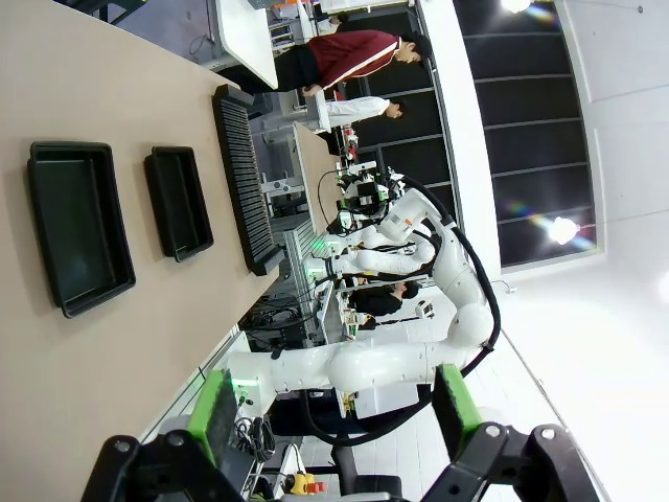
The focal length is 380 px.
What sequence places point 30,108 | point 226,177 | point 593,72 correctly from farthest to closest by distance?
point 593,72 > point 226,177 > point 30,108

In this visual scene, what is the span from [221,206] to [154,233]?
10.80 inches

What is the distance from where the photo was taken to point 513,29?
425.8 centimetres

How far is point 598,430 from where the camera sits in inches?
90.60

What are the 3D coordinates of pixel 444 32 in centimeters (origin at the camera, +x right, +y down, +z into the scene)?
(162.2, -310.6, 440.6)

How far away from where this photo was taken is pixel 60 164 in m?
0.368

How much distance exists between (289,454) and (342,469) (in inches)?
31.41

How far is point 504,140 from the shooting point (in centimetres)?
470.1

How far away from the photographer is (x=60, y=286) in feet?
1.094

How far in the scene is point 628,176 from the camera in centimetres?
370.4

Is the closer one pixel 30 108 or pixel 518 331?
pixel 30 108

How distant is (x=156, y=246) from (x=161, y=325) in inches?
5.29

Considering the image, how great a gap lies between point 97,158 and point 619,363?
4105mm

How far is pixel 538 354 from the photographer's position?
346.1 cm

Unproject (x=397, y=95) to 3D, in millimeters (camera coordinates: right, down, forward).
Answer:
(967, -2225, 4789)

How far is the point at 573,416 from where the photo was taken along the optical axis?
256.0 cm

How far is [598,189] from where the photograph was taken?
445.2 centimetres

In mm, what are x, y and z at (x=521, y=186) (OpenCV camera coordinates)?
(2747, -1024, 4825)

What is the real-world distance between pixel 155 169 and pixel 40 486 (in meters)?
0.495

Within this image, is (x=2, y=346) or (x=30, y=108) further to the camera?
(x=30, y=108)

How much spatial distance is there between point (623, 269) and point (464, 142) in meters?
2.869

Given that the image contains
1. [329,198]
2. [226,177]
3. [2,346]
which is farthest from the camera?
[329,198]
